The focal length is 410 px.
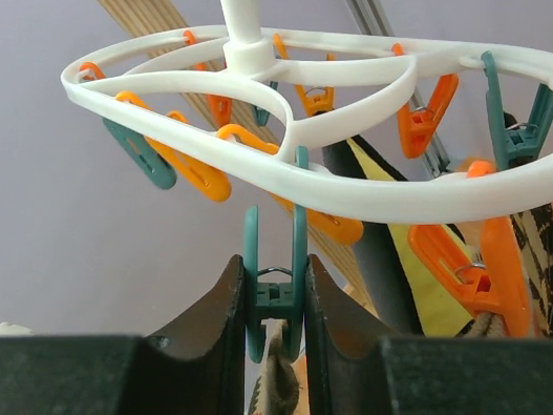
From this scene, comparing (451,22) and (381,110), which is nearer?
(381,110)

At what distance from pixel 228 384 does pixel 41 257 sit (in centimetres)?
46.6

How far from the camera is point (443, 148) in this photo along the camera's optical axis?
2.555ft

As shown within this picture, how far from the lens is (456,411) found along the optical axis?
0.032 m

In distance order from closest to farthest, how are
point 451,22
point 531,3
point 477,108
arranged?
point 531,3 → point 451,22 → point 477,108

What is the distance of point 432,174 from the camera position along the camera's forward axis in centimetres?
80.8

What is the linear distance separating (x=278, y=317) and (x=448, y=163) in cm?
76.0

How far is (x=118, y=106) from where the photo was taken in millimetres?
203

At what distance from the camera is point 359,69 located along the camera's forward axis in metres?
0.191

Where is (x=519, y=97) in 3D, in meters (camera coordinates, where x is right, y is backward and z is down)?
(0.342, -0.564, -0.155)

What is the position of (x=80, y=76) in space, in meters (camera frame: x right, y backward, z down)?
(-0.126, -0.262, -0.084)

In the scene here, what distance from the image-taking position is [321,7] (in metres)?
0.589

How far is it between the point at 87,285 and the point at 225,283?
455 mm

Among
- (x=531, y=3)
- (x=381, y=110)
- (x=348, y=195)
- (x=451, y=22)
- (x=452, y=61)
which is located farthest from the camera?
(x=451, y=22)

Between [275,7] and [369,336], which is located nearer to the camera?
[369,336]

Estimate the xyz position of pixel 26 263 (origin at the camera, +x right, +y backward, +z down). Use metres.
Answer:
(-0.286, -0.464, 0.064)

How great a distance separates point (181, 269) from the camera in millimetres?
569

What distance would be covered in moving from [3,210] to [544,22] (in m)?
0.639

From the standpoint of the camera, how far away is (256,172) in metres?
0.135

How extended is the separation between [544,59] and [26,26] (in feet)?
1.482

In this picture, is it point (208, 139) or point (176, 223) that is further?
point (176, 223)

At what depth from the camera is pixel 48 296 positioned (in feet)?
1.593

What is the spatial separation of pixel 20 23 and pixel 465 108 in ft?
2.032
